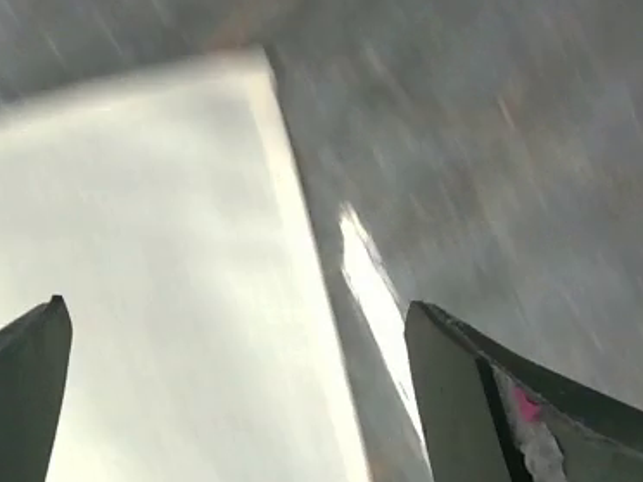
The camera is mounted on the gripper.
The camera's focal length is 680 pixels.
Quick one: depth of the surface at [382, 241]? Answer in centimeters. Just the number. 26.3
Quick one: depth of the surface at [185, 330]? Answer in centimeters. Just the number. 26.2
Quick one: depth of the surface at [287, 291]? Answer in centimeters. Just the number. 26.3
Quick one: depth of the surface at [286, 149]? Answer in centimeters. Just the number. 25.3
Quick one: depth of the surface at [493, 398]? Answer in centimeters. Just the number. 10.2
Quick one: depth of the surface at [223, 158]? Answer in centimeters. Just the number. 25.0
